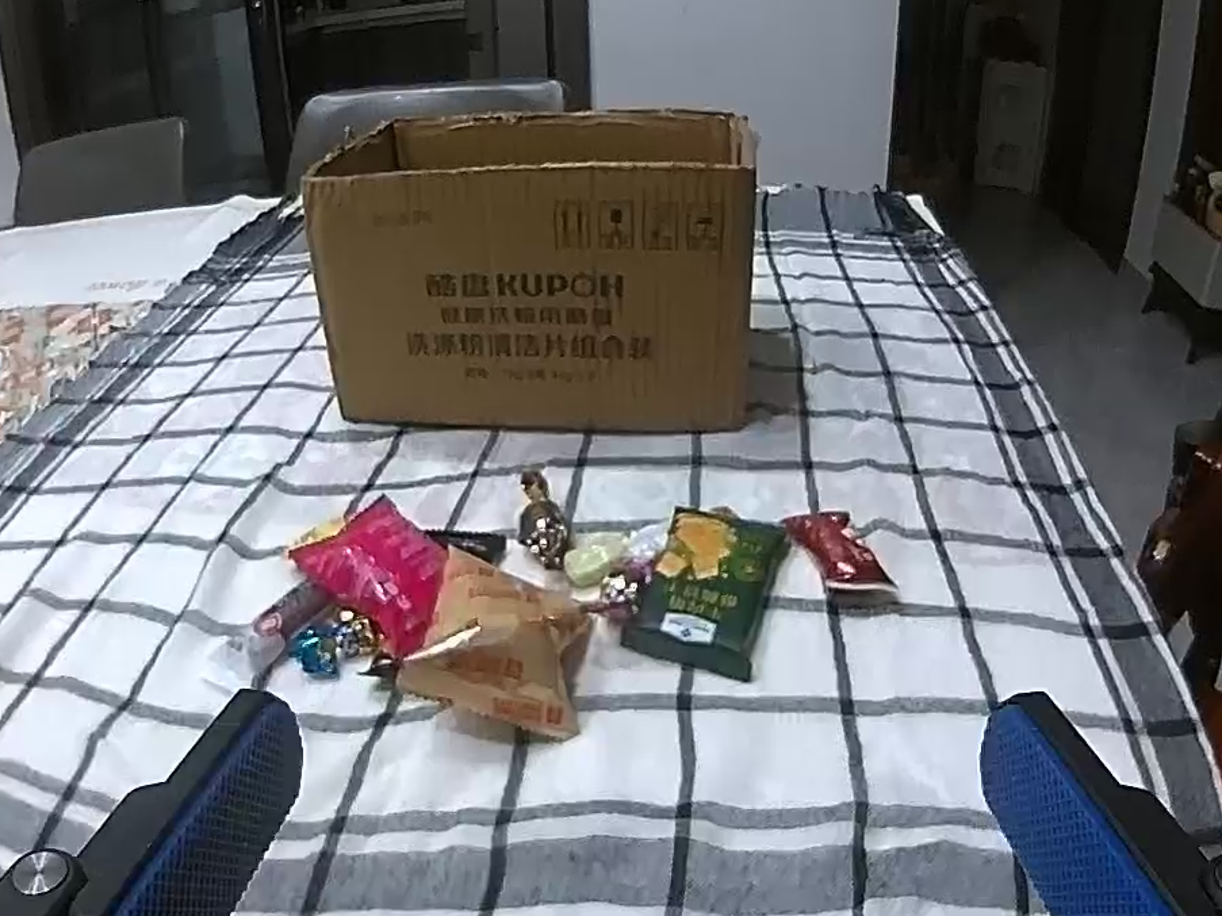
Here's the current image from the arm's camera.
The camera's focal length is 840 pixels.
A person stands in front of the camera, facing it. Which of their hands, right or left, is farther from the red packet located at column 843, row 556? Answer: right
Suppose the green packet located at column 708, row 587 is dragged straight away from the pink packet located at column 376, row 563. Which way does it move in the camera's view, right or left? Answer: right
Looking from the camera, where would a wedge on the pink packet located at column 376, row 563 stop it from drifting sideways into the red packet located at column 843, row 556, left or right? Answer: right
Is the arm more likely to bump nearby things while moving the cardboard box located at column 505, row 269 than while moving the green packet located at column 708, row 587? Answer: yes
